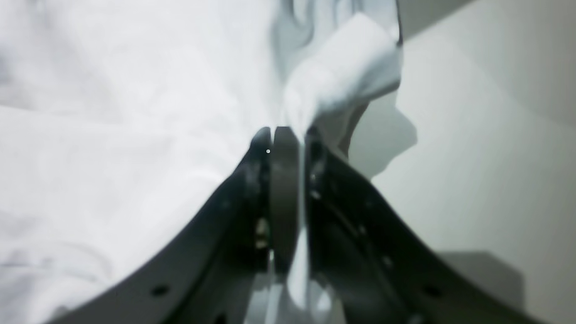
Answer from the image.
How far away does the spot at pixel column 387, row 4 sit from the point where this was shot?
About 6.7 in.
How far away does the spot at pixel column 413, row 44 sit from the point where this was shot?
About 6.9 in.
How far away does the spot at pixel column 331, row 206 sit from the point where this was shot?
About 3.3 in.
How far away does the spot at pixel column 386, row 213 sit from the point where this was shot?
About 3.1 in.
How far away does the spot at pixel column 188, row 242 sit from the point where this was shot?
About 2.9 in.
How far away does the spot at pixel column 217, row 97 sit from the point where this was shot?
About 6.1 in.
